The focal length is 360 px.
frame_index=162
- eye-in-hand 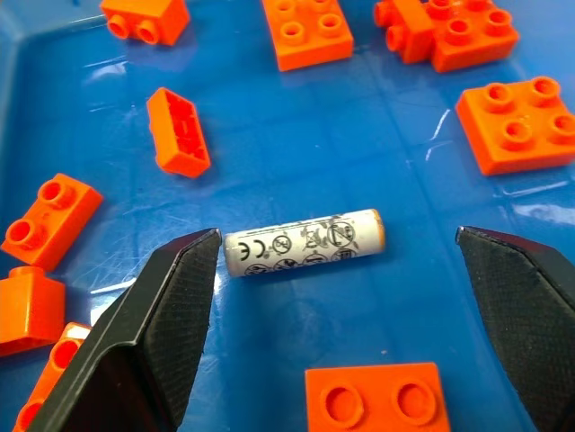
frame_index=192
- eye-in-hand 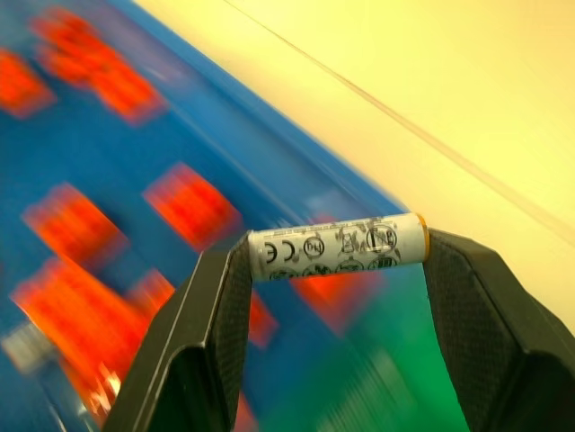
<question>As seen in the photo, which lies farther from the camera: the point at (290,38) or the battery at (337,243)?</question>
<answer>The point at (290,38).</answer>
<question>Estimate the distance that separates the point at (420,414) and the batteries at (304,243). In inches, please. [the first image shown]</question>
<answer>Just about 2.1 inches.</answer>
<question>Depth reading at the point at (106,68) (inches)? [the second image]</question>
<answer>That's 9.7 inches.</answer>
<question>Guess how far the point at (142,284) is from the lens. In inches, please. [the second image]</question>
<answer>Approximately 6.9 inches.</answer>
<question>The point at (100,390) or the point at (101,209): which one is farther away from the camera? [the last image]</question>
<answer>The point at (101,209) is the farther one.</answer>
